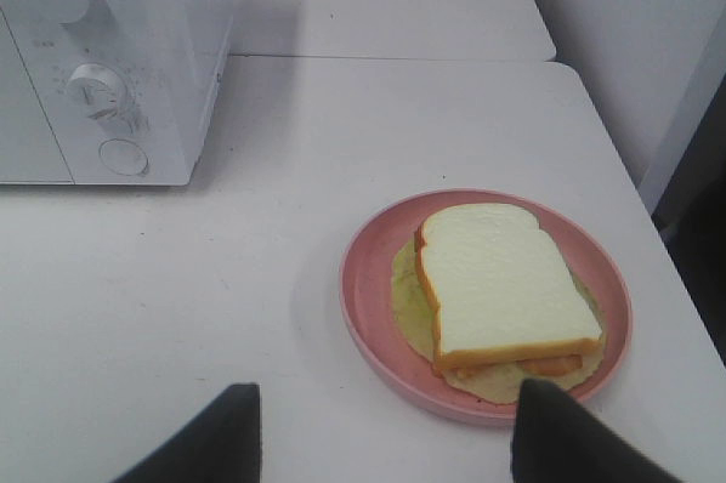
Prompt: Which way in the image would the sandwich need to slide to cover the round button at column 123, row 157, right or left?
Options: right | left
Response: left

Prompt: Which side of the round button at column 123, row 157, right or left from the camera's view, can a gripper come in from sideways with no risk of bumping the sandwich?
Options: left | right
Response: left

